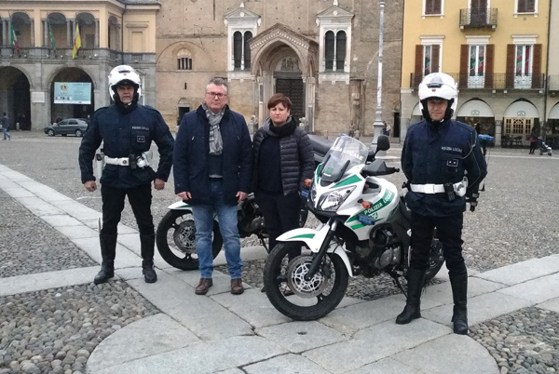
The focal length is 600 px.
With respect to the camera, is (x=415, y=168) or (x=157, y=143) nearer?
(x=415, y=168)

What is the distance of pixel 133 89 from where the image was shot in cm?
555

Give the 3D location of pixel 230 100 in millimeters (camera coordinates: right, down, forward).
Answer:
(-3654, -6508, 44562)

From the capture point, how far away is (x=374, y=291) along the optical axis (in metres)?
5.55

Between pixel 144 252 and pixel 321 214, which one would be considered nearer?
pixel 321 214

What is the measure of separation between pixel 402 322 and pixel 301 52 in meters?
37.4

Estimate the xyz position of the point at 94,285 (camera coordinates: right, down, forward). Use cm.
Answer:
(-173, 92, 559)

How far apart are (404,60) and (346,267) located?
116ft

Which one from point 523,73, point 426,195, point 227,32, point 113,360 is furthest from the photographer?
point 227,32

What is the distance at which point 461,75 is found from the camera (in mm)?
36938

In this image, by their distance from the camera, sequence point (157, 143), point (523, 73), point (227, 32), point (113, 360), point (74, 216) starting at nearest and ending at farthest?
point (113, 360) → point (157, 143) → point (74, 216) → point (523, 73) → point (227, 32)

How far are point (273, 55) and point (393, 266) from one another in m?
39.2

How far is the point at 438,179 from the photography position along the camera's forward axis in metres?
4.51

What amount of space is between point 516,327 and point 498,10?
35858 mm

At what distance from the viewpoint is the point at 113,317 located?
469 cm

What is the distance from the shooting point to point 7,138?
117 ft

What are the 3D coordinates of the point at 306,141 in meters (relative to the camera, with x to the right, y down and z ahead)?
(0.23, -0.40, 5.24)

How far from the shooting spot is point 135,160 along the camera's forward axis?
5508mm

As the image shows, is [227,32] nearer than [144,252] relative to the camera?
No

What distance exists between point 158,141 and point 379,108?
2422cm

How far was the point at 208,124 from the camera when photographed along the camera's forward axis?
527 cm

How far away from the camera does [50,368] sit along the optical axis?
3736mm

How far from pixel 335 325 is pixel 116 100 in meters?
2.87
